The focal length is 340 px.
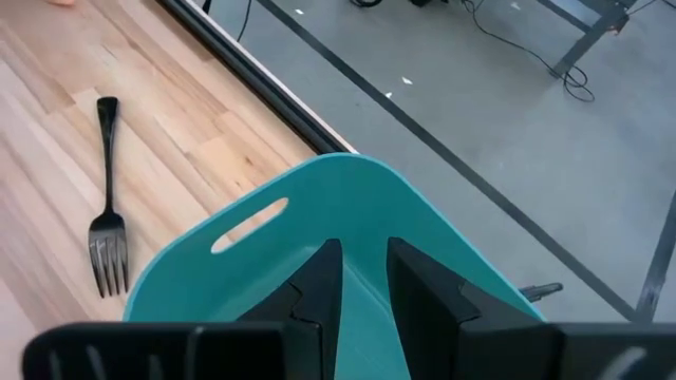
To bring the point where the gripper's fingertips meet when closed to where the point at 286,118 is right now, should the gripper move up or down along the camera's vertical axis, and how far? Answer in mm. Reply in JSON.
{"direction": "up", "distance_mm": 101}

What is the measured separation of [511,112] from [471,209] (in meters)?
0.764

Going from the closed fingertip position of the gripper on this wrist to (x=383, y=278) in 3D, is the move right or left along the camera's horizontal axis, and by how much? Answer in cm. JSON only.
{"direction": "right", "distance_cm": 3.2}

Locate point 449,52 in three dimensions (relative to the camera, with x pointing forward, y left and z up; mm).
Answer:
(2026, -675, 825)

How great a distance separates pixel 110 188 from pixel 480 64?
2.173 meters

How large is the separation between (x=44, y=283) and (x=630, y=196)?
232.4 cm

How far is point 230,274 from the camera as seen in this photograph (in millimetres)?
259

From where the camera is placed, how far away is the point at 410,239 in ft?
0.839

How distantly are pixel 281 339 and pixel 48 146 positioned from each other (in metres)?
0.385

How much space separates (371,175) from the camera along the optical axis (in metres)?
0.246

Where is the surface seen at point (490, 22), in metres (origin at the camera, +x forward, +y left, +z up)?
(2.317, -1.054, 1.148)

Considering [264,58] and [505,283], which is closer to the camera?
[505,283]

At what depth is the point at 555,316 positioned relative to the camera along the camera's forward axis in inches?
51.53

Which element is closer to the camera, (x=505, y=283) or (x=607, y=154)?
(x=505, y=283)

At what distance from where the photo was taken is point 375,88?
1712mm

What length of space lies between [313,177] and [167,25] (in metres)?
0.335

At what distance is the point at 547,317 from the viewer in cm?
129.9

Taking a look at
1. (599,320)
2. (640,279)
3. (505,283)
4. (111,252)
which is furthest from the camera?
(640,279)

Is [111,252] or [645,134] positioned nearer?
[111,252]

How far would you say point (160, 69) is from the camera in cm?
38.9

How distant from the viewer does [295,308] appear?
0.205 ft

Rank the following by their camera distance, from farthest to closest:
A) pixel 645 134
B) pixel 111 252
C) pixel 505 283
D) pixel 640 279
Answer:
1. pixel 645 134
2. pixel 640 279
3. pixel 111 252
4. pixel 505 283

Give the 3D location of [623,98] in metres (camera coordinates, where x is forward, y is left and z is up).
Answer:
(2.256, -1.912, 0.614)

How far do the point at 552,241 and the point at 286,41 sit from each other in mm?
1565

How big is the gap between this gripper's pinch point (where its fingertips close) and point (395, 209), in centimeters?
14.7

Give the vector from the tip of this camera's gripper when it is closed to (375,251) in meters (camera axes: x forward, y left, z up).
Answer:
(0.182, -0.023, -0.033)

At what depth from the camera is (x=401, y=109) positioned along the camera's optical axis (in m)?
1.684
